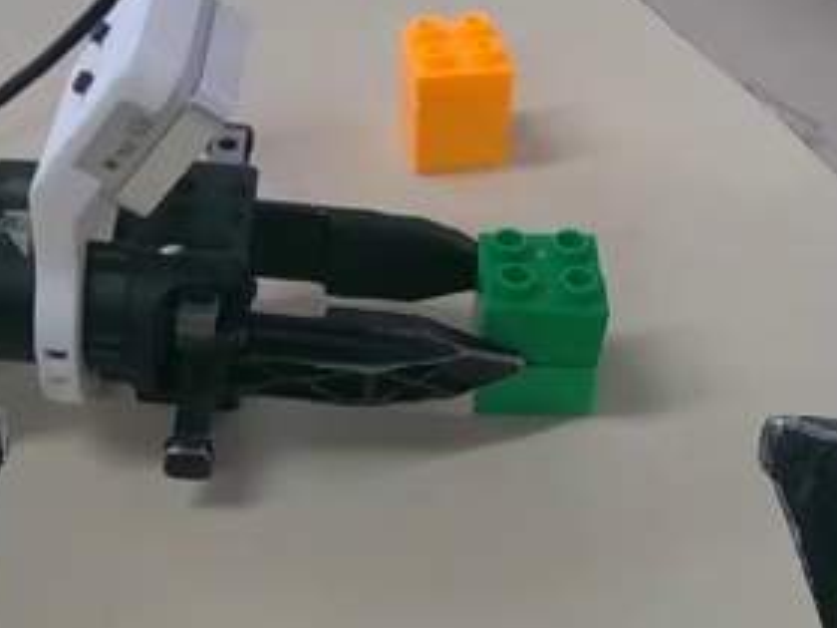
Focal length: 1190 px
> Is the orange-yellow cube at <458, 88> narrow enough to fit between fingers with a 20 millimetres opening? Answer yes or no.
no
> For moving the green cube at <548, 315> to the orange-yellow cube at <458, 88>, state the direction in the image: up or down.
up
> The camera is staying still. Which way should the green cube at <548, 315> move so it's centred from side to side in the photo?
left
